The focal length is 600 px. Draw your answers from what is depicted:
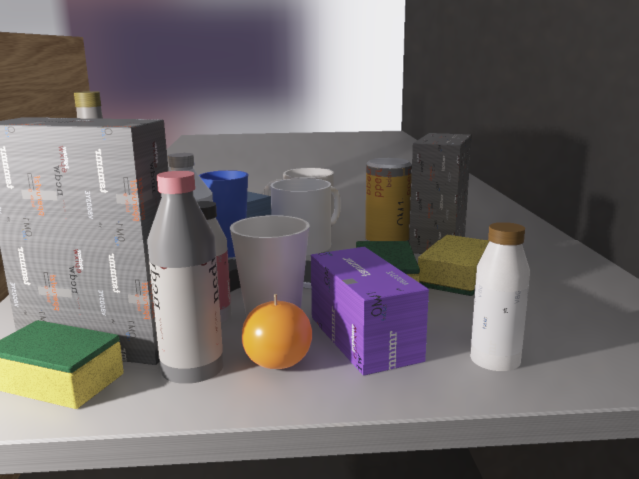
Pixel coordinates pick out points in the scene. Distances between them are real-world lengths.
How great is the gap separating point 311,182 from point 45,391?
50.2 centimetres

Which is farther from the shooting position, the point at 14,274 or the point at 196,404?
the point at 14,274

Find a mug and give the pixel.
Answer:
(309, 208)

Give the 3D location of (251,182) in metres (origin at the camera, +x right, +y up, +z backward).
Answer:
(-0.151, 0.127, -1.316)

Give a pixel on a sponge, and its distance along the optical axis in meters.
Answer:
(452, 264), 0.699 meters

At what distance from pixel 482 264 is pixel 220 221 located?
0.41 m

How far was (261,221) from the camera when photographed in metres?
0.65

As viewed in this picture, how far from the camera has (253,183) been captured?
1306 mm

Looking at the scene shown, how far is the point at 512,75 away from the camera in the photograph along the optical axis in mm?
1117

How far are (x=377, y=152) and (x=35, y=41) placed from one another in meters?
0.96

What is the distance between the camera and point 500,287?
1.687 ft

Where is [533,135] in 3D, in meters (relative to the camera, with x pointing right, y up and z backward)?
(0.371, 0.181, -1.035)

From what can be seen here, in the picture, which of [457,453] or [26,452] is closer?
[26,452]

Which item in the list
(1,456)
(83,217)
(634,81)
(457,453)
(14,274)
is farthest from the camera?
(457,453)

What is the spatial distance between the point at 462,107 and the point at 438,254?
798 mm

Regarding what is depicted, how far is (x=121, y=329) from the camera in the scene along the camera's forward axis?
550 mm

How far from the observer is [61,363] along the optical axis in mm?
480

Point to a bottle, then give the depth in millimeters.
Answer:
(184,283), 495 millimeters

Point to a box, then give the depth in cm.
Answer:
(369, 309), 51.4 cm

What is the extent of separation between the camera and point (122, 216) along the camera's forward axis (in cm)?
51.4

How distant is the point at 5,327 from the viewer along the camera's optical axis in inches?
24.97
